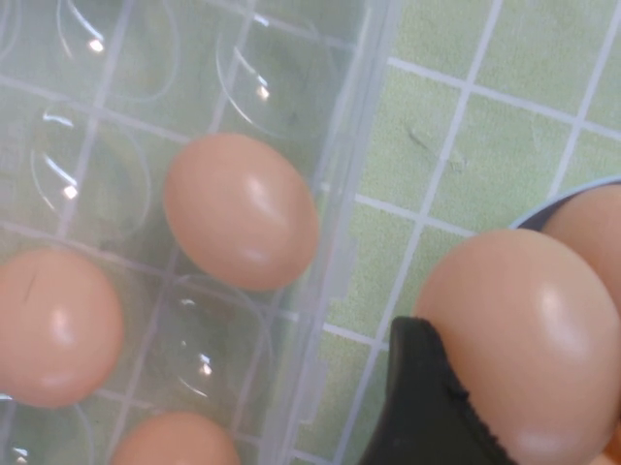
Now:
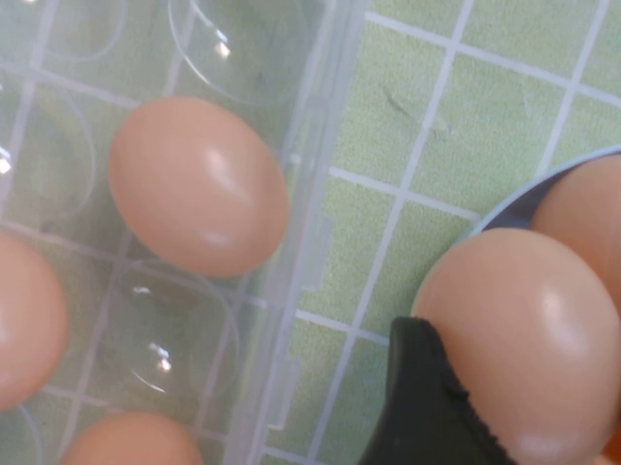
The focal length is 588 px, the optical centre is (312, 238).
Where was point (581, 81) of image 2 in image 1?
[586, 119]
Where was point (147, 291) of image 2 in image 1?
[192, 302]
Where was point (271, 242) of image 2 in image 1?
[302, 260]
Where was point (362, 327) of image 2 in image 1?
[384, 341]
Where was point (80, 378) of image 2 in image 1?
[129, 382]
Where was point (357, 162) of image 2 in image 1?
[380, 190]
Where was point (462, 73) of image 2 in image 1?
[476, 111]
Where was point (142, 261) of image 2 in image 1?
[187, 277]
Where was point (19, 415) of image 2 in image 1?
[75, 415]
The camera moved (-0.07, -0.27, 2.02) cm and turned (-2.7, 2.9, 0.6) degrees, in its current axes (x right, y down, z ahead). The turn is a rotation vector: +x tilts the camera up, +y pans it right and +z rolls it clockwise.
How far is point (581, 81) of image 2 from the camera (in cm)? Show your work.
In image 1: (586, 119)
Lens distortion: small
Without the rotation = (586, 119) rotated by (2.7, -2.9, -0.6) degrees = (552, 90)
Disparity in x = 552 − 581 = -29 px
Pixels from centre = 552 − 312 = 240 px
Depth = (focal length × move right − pixels from centre × move ahead) ÷ disparity = (588 × (-0.07) − 240 × 2.02) ÷ (-29) = (-41.16 − 484.8) ÷ (-29) = -525.96 ÷ (-29) = 18.1 cm
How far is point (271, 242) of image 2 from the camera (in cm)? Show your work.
In image 1: (302, 260)
Lens distortion: small
Without the rotation = (302, 260) rotated by (2.7, -2.9, -0.6) degrees = (272, 233)
Disparity in y = 233 − 242 = -9 px, too small to triangulate
Depth by eye ≈ 15.5 cm
